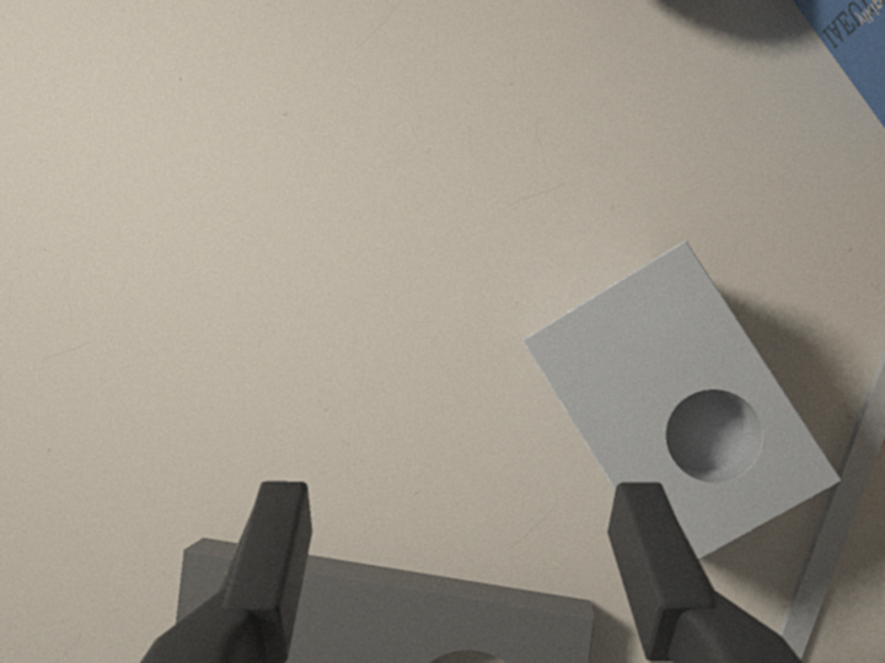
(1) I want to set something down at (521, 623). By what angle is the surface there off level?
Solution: 0°
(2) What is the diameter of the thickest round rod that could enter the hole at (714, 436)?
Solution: 3 cm
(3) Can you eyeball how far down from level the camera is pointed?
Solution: 83°
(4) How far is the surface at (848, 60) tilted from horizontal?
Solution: 90°
